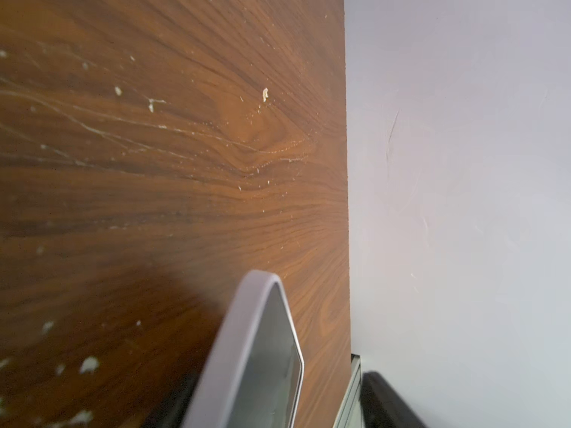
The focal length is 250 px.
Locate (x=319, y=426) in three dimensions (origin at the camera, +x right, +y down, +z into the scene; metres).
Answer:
(0.037, 0.222, 0.275)

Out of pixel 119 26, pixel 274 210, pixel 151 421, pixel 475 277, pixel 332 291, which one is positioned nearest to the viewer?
pixel 151 421

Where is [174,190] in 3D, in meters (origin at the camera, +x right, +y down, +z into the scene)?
(-0.046, -0.009, 0.105)

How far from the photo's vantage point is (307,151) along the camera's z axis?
0.243 m

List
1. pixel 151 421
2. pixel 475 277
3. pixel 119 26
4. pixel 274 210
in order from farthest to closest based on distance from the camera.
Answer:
pixel 475 277 > pixel 274 210 > pixel 119 26 > pixel 151 421

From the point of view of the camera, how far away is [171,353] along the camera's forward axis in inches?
4.02

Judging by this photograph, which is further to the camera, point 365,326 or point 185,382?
point 365,326

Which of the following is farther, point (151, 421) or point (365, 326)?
point (365, 326)

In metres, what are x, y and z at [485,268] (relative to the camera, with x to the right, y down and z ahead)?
(0.269, 0.069, 0.348)

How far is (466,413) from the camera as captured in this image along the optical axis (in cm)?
37.3

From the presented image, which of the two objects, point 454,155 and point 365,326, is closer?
point 454,155

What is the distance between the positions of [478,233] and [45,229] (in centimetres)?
43.1

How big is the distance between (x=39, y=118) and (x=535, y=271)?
472 mm

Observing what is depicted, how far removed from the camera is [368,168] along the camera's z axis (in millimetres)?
397

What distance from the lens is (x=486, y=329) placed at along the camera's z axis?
35.3 cm

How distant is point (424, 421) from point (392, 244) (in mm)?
271

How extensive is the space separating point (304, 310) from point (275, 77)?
184mm

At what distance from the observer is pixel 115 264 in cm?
8.3

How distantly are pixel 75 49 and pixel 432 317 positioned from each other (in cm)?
45.4

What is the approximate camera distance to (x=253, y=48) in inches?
6.42

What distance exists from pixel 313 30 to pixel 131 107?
9.13 inches

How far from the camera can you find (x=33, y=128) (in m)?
0.066

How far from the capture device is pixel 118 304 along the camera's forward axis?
0.083 m
